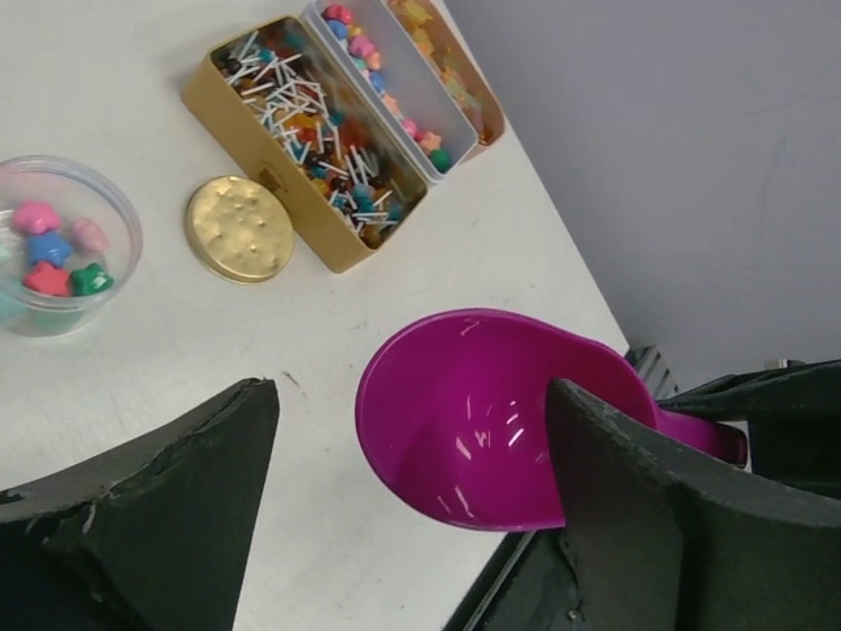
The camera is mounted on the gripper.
Give me the side offset to the round gold lid near (237, 220), measured from the fingertips. Report lengths in inches. Positive means right.
Answer:
-5.1
How far apart are the jaw tips and the purple scoop near (450, 397)? Report lengths in inches.
Answer:
0.4
tcp to the round gold lid near (237, 220) along the approach axis, how far
Report lengths in inches.
Answer:
9.7
